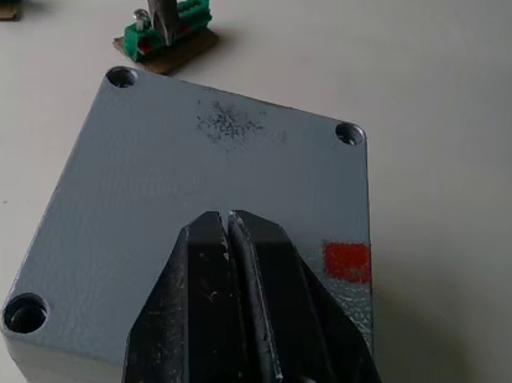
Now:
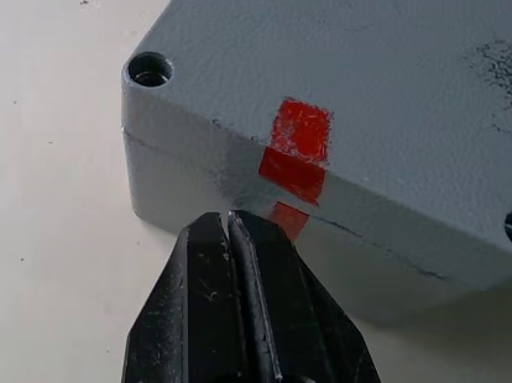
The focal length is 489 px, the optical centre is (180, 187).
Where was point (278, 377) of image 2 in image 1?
on the gripper
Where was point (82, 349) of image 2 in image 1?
out of view
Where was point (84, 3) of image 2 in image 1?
out of view
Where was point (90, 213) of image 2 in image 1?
out of view
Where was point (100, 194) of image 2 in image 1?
out of view
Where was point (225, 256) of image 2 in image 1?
on the gripper
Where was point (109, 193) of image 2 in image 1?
out of view
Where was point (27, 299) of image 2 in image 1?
out of view
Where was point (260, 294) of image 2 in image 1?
on the gripper
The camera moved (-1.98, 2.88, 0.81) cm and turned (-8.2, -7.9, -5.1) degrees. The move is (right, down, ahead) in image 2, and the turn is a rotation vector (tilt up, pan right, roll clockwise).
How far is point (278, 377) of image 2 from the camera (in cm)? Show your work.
Match in image 1: it moves with the camera, so can't triangulate
Depth ≈ 5.8 cm
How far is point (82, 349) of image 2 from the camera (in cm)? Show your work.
Match in image 1: out of view, so can't triangulate
Depth ≈ 11.9 cm
